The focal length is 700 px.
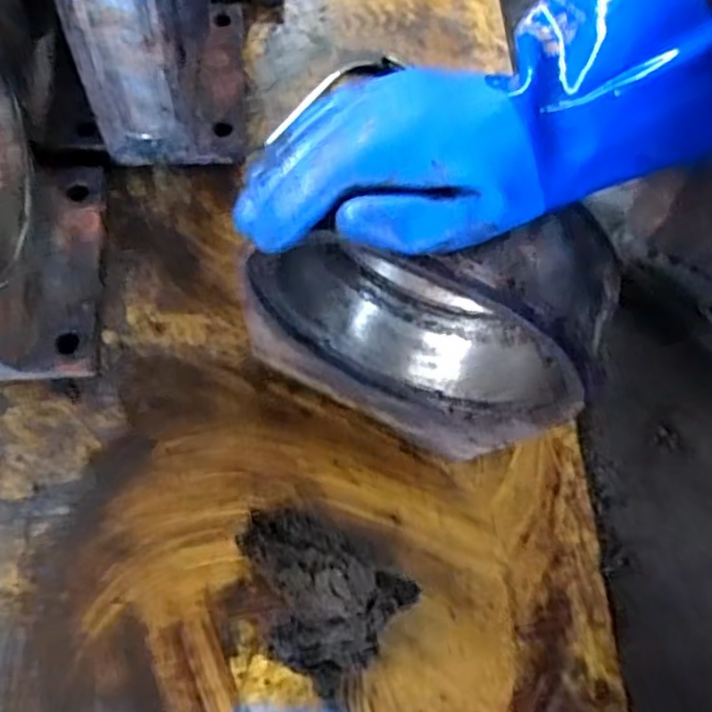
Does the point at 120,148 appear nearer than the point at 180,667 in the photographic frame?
No

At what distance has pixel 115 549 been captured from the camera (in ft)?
1.92

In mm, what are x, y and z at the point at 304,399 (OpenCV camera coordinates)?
(-49, 37, 649)

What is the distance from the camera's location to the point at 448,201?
32.7 centimetres

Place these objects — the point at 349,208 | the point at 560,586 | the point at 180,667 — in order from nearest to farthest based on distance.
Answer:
the point at 349,208, the point at 180,667, the point at 560,586

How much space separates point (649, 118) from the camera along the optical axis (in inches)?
13.16

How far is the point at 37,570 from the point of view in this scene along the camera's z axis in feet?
1.87

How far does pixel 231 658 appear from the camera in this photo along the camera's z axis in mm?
573

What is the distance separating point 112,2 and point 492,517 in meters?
0.52

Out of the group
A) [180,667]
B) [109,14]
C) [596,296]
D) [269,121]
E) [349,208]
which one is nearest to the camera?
[349,208]

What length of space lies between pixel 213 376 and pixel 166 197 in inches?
7.77

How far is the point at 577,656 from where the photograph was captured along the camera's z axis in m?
0.61

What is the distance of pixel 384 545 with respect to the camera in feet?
2.02

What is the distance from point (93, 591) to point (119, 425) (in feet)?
0.44

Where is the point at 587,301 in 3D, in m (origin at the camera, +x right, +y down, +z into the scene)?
(0.124, -0.032, 0.390)

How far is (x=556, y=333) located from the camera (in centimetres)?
37.0

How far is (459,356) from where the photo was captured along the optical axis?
1.758ft

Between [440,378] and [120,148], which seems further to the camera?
[120,148]

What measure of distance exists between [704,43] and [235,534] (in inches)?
18.75

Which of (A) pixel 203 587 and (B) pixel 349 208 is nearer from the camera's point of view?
(B) pixel 349 208

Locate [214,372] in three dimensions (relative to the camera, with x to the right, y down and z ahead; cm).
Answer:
(-13.1, 1.3, 63.9)

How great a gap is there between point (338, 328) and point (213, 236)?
21.9 cm

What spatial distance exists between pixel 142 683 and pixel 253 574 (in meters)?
0.12
